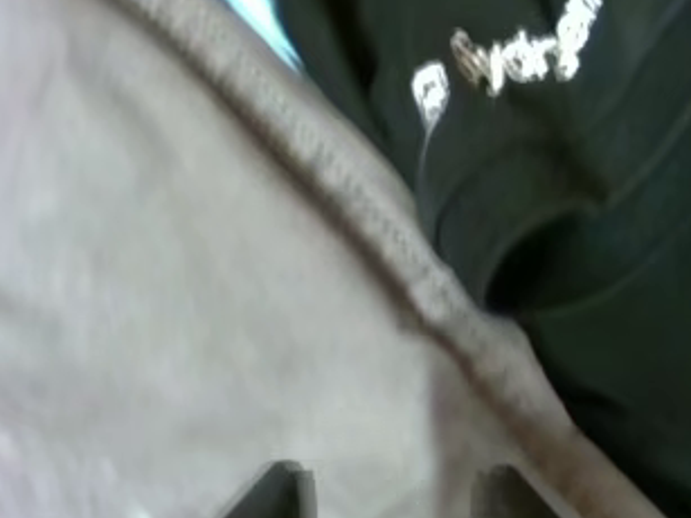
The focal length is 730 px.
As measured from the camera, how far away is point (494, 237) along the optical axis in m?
0.124

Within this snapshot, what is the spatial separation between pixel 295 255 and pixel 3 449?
8.5cm

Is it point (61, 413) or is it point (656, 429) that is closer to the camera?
point (656, 429)

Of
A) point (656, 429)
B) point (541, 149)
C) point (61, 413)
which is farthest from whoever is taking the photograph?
point (61, 413)

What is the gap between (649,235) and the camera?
14.3cm

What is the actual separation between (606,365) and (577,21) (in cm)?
7.2

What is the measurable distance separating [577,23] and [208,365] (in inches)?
4.19

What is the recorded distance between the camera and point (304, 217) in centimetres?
15.6

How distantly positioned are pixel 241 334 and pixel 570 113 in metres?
0.083

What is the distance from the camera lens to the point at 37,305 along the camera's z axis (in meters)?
0.170

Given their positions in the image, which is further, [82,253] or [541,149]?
[82,253]

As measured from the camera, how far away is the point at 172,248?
16.2 centimetres

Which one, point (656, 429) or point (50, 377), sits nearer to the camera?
point (656, 429)

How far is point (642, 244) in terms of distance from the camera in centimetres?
14.4

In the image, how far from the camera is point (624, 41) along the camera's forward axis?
13.9 cm

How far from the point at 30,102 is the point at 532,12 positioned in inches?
4.40

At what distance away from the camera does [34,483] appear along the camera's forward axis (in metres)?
0.174

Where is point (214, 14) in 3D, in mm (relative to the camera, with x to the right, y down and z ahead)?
(-29, -54, 161)

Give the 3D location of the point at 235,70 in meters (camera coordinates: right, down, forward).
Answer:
(-0.024, -0.041, 0.160)

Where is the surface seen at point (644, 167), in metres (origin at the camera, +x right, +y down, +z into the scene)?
(0.058, -0.018, 0.137)

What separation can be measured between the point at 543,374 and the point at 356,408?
0.128 ft

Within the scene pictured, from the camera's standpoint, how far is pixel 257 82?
159 millimetres

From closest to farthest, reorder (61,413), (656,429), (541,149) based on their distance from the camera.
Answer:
(541,149), (656,429), (61,413)
